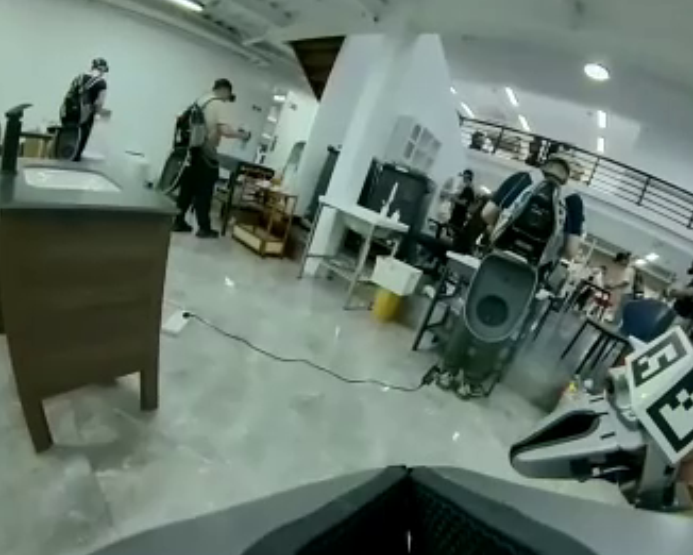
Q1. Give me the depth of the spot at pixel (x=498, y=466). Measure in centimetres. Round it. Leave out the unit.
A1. 128

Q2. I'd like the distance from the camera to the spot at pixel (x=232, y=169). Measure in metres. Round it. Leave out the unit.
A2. 3.49

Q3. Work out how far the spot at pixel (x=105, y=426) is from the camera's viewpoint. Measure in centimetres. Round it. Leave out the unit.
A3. 92

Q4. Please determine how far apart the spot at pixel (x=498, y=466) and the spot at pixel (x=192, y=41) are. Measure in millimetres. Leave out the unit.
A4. 5886

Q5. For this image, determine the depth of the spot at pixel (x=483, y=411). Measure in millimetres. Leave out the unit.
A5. 1731

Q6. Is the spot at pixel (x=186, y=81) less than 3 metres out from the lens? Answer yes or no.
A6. no

